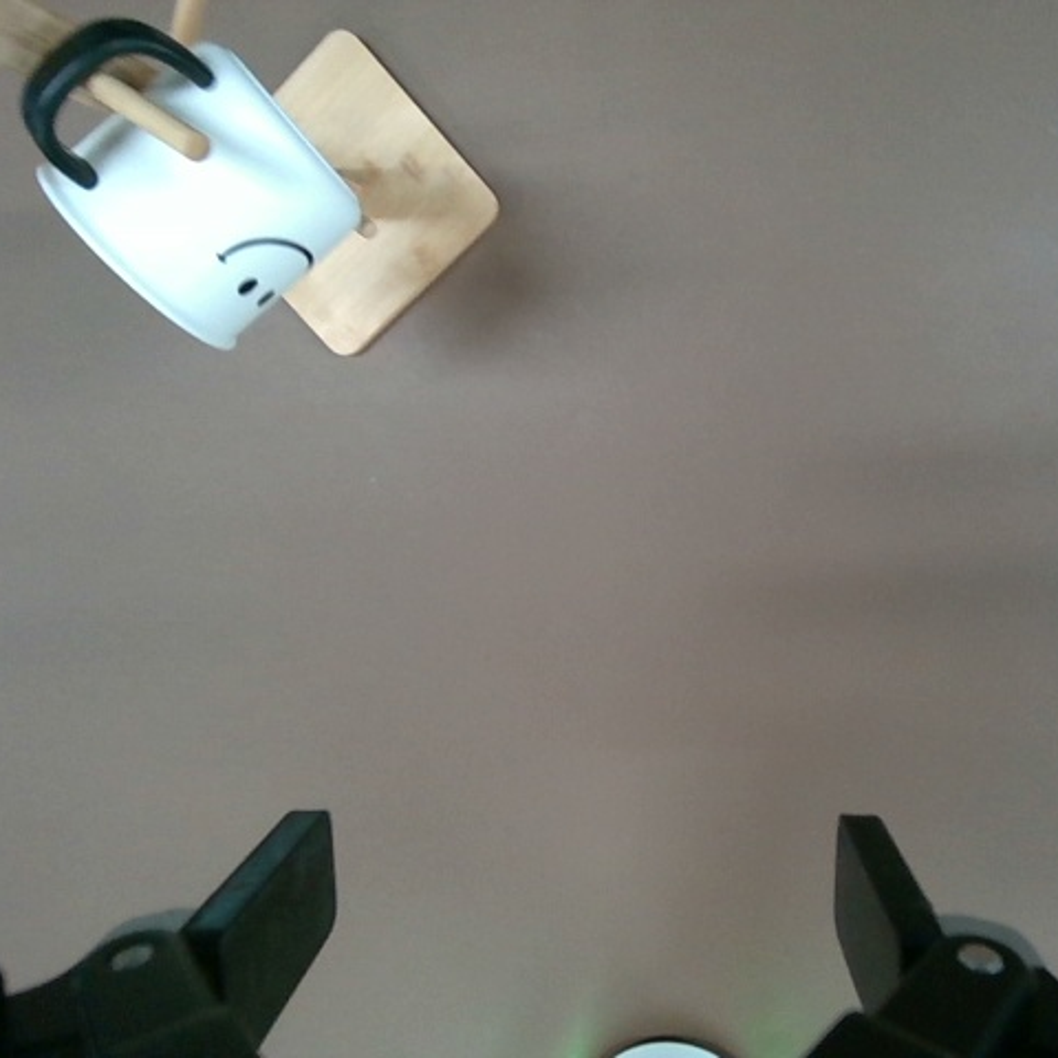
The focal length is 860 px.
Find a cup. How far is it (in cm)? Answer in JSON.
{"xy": [219, 232], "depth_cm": 33.3}
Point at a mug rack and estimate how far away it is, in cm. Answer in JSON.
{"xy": [428, 208], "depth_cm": 59.4}
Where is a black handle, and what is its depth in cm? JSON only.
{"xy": [100, 42], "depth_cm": 28.7}
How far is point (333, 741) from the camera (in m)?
0.69
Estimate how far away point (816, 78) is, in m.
0.57
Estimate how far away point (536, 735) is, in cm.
67.4
